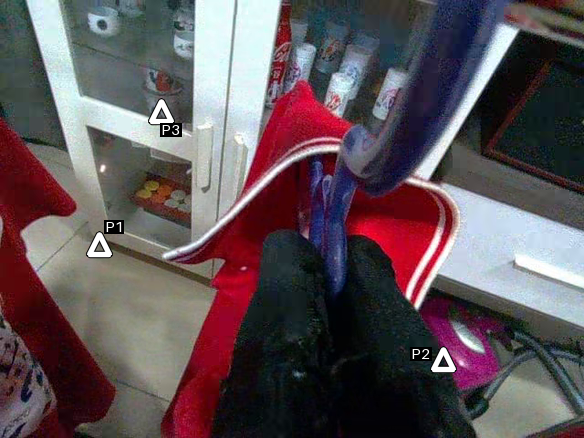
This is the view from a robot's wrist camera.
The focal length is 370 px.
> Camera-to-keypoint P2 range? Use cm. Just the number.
6.1
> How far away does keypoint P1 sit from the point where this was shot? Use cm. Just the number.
109.3
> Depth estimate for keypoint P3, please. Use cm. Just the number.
77.6
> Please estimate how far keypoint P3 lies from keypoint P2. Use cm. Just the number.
81.1
